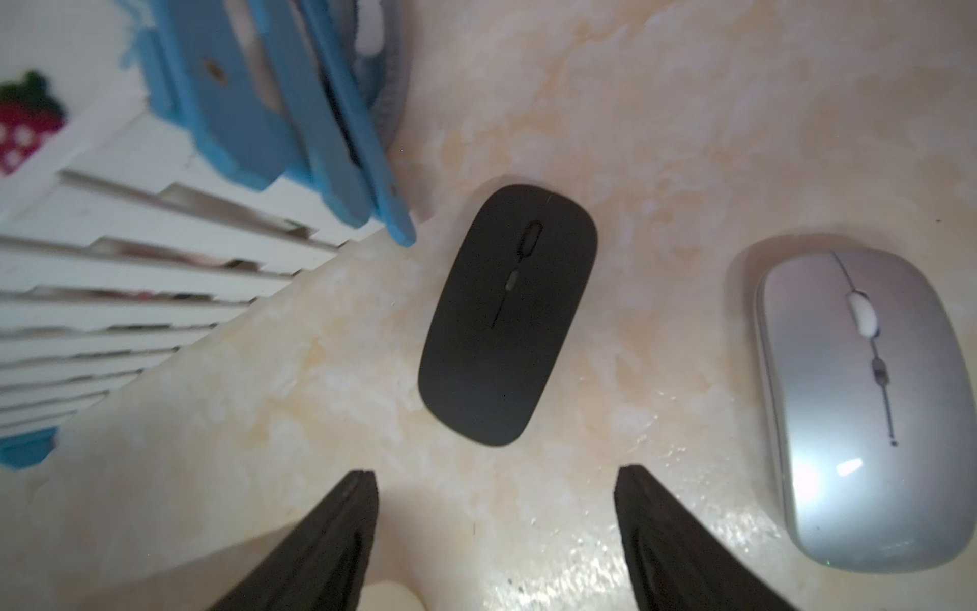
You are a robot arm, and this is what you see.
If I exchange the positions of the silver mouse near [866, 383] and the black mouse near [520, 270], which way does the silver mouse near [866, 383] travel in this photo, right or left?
left
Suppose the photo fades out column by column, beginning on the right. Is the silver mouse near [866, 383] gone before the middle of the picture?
yes
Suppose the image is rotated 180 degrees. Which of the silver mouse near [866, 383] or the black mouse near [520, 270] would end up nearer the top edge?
the silver mouse
